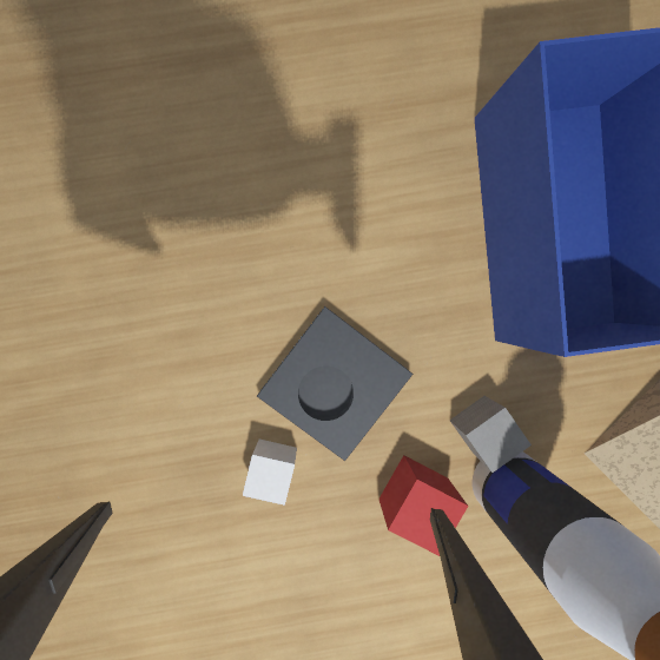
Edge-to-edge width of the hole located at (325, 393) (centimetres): 3.4
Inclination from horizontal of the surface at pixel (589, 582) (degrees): 70
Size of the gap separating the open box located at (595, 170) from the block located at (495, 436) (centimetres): 3.5
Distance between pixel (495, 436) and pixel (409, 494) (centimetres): 5.9
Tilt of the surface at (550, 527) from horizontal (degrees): 90
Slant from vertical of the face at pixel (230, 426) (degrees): 90
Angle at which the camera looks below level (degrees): 85
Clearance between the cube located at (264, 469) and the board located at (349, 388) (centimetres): 1.4
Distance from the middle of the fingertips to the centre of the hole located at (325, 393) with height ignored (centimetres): 1.8
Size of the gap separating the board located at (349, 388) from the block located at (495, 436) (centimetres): 4.0
